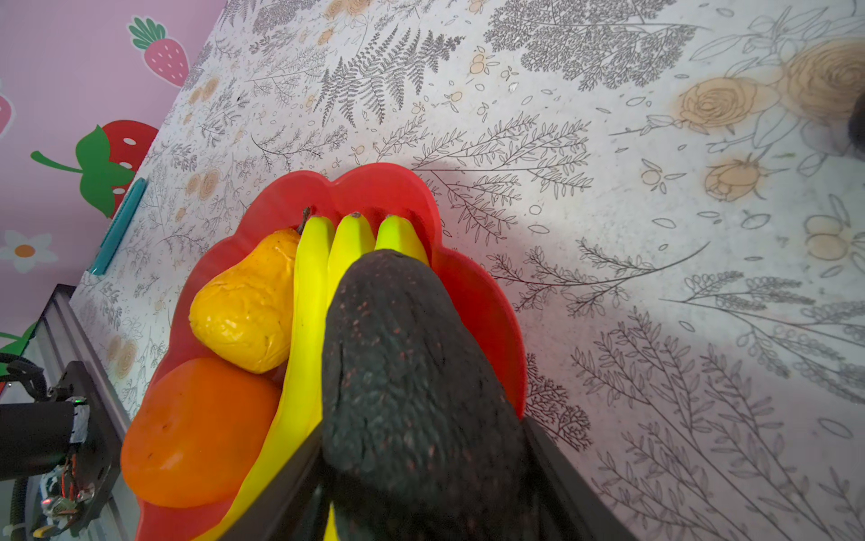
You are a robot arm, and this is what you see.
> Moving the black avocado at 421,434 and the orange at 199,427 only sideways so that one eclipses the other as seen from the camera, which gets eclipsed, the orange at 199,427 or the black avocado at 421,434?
The orange
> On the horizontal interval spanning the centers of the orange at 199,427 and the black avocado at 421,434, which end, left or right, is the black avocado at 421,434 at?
Right
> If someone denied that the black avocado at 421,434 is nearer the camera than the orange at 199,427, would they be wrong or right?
Wrong
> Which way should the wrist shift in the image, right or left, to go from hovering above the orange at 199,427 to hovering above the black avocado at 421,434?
Right
